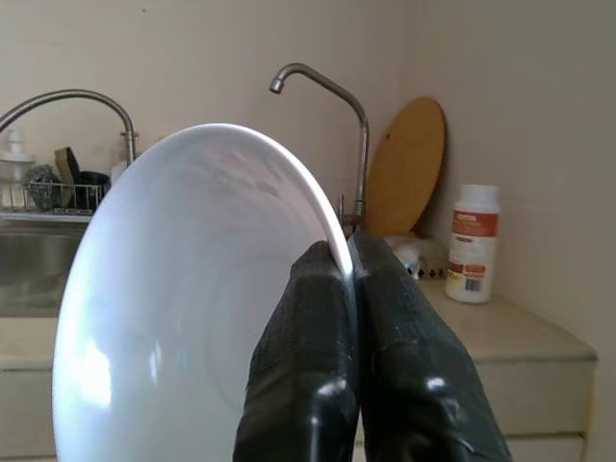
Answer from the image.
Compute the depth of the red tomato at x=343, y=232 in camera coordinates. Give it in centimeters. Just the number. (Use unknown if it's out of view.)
unknown
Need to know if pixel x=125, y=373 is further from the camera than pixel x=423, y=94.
no
